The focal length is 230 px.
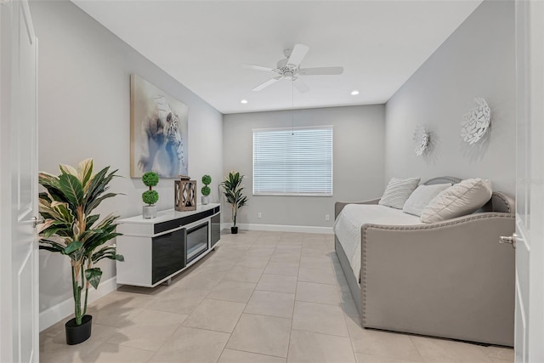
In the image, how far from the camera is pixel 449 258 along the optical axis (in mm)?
1510

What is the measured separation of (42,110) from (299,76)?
9.16ft

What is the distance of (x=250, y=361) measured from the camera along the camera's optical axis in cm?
138

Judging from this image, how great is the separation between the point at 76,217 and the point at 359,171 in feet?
14.5

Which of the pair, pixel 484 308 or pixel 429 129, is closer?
pixel 484 308

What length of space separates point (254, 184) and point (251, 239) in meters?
1.30

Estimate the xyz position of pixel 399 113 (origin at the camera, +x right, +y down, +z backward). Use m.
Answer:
(2.07, -1.10, -3.73)

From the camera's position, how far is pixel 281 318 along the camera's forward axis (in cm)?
183

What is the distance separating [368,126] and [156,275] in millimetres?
4341

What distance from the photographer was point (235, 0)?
187 cm

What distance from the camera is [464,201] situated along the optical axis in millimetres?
1597

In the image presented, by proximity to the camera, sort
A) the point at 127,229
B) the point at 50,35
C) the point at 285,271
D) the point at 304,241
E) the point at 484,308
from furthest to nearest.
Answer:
the point at 304,241, the point at 285,271, the point at 127,229, the point at 50,35, the point at 484,308

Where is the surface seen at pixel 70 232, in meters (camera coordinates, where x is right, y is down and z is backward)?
(-1.34, 0.34, -1.52)

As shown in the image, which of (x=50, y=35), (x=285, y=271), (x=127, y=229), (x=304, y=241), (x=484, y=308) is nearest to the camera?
(x=484, y=308)

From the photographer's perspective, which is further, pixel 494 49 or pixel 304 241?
pixel 304 241

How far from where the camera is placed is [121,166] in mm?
2432

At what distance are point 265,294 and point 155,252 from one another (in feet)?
3.77

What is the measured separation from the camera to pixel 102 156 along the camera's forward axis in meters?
2.21

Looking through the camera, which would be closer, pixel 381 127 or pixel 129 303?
pixel 129 303

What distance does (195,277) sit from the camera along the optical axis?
262 centimetres

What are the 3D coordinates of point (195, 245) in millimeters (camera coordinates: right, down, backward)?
(-987, 827, -2982)

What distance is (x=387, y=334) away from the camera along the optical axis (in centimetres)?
163

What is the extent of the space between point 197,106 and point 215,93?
401 millimetres
